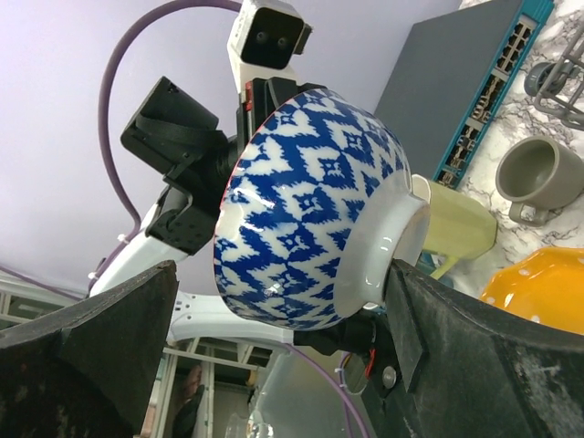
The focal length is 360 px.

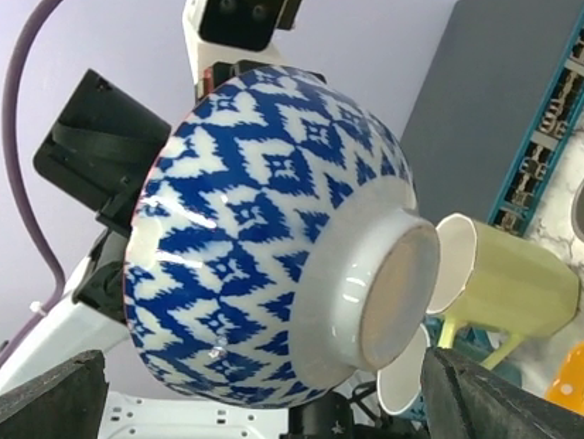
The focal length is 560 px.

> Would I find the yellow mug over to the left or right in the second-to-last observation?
right
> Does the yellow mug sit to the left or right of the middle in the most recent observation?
right
